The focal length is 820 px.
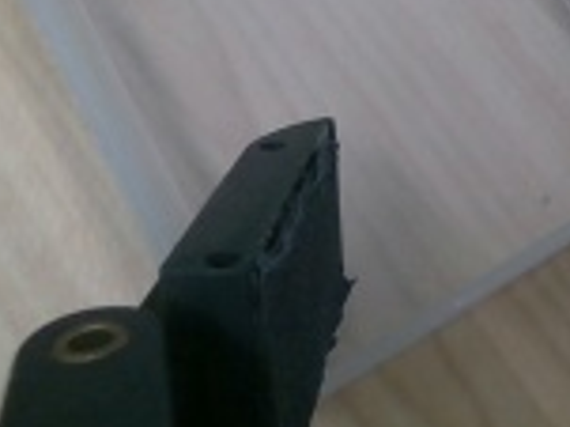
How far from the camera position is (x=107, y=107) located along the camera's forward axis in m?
0.124

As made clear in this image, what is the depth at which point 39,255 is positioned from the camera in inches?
4.79

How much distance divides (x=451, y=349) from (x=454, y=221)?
1.7cm

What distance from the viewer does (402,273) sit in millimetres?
110

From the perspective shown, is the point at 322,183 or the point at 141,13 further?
the point at 141,13

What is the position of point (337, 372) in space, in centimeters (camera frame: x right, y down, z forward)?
(0.7, 2.0, 11.0)

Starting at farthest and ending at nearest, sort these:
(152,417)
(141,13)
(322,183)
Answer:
1. (141,13)
2. (322,183)
3. (152,417)

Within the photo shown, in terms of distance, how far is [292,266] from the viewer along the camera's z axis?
0.245 ft

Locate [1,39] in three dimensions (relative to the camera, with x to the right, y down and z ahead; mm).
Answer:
(-40, -26, 129)

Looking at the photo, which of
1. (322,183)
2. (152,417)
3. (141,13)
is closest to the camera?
(152,417)

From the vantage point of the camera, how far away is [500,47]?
0.097 m

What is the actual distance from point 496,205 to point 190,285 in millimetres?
55

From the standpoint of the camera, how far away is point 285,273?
73mm

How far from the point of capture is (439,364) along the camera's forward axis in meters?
0.107

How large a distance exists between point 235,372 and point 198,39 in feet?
0.174

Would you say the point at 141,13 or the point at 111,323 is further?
the point at 141,13

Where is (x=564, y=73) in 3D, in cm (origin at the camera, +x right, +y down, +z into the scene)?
(3.4, -1.7, 9.5)

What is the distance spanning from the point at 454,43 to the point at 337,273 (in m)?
0.032

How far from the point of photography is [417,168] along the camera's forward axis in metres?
0.101

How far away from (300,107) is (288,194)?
32 mm

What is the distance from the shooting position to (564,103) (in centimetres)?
9.7

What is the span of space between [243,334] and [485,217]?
0.170 ft
